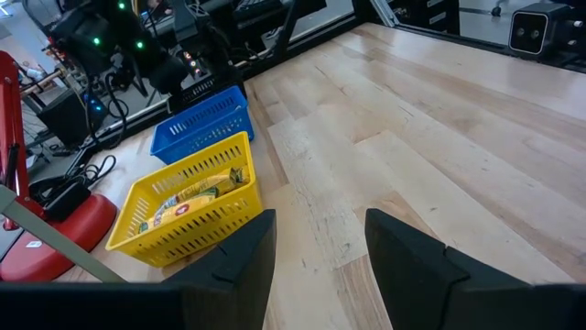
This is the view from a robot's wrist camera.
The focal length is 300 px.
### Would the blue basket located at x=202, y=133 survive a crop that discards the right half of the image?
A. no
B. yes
B.

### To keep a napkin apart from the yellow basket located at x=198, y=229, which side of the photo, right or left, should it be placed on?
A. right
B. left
A.

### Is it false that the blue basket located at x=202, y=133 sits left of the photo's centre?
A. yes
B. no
B.

